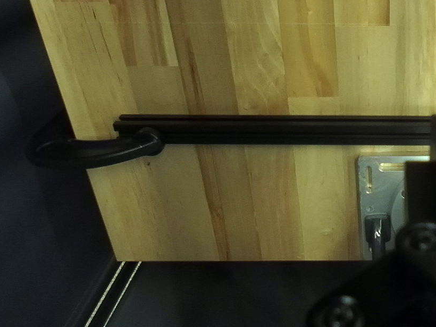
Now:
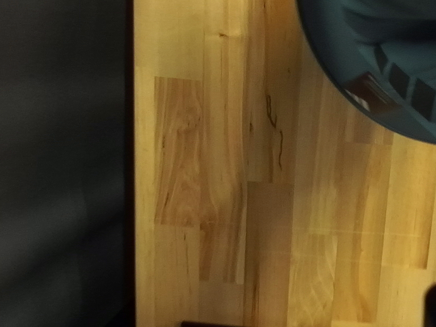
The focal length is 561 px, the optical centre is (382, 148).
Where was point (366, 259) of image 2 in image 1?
[316, 21]
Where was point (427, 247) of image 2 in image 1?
out of view
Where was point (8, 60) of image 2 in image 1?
out of view
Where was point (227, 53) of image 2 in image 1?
out of view
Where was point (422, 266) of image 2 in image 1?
[384, 22]
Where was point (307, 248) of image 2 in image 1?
[242, 13]
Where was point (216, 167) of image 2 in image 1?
out of view
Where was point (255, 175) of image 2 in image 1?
out of view
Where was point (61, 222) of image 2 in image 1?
out of view
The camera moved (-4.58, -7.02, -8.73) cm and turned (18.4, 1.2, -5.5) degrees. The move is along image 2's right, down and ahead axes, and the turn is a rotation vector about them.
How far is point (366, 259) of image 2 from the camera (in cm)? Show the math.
Match in image 1: (316, 21)
Lens distortion: small
With the camera's turn undone = (316, 21) rotated by (-18.4, -1.2, 5.5) degrees = (309, 197)
Shift in y = 197 − 259 = -62 px
Pixels from centre = 197 − 148 = 49 px
Depth = (focal length × move down − pixels from centre × move ahead) / shift = (561 × (-7.02) − 49 × (-8.73)) / (-62) = (-3938.22 − (-427.77)) / (-62) = -3510.45 / (-62) = 56.6 cm
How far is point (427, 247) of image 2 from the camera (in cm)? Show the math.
Match in image 1: out of view, so can't triangulate
Estimated depth ≈ 55.8 cm
